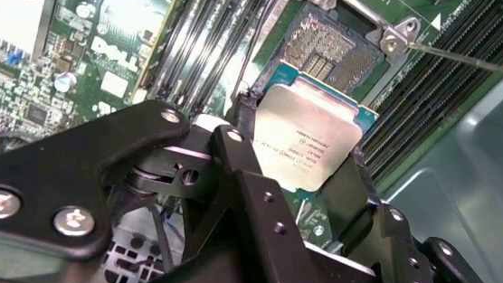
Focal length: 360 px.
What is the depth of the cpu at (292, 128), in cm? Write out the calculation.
Physical size ≈ 4.2 cm
Edges: (258, 108), (344, 158)
Size in pixels = √((344 − 258)² + (158 − 108)²) = 99 px
Depth = focal length × physical size / size in pixels = 360 × 4.2 / 99 = 15.3 cm
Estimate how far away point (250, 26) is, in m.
0.19
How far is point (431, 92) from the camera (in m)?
0.20
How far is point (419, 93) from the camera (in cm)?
20.0
